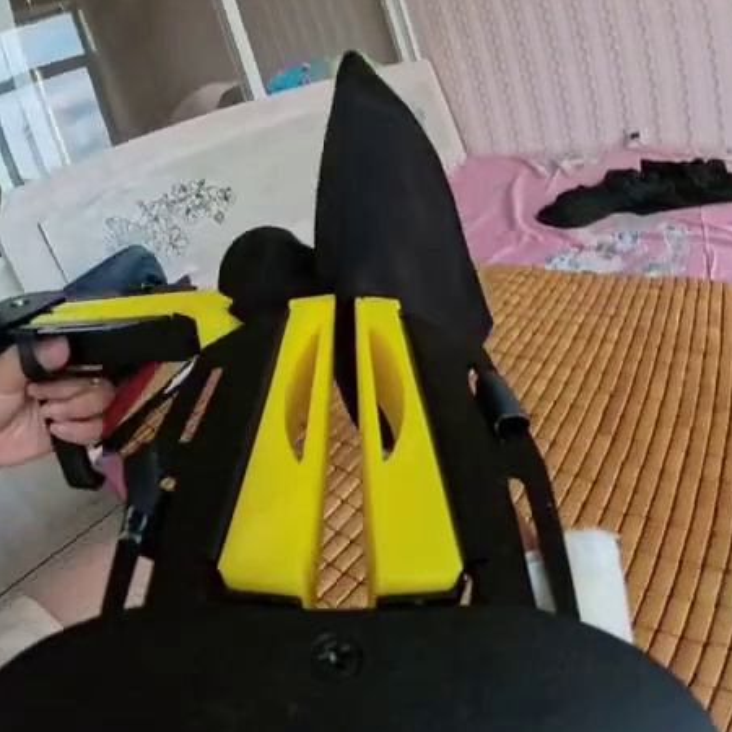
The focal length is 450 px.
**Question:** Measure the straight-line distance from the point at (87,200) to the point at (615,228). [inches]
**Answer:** 62.4 inches.

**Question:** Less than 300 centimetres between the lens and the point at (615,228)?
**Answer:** Yes.

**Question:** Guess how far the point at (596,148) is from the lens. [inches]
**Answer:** 73.4 inches.

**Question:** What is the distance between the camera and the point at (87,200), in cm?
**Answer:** 111.0 centimetres.

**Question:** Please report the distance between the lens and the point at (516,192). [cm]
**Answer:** 172.0 centimetres.

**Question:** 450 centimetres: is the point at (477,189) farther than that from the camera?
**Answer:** No.

